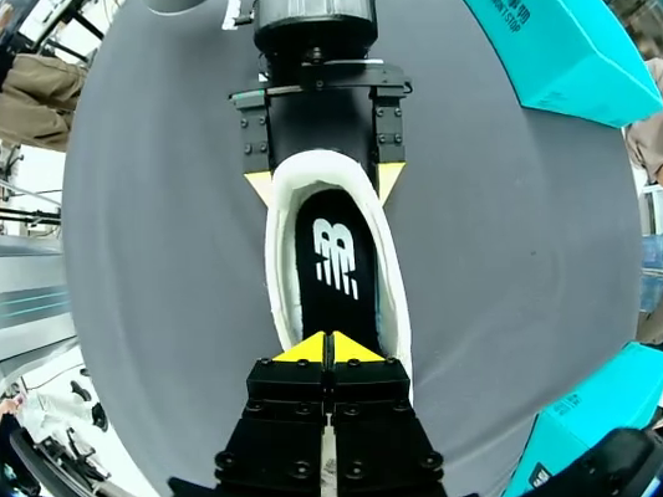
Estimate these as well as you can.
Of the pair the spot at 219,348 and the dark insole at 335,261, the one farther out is the spot at 219,348.
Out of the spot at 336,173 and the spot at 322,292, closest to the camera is the spot at 336,173.
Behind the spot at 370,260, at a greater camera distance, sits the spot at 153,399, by 4.8 centimetres.
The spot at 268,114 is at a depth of 17.3 centimetres.
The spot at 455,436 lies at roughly 22.6 centimetres from the camera.
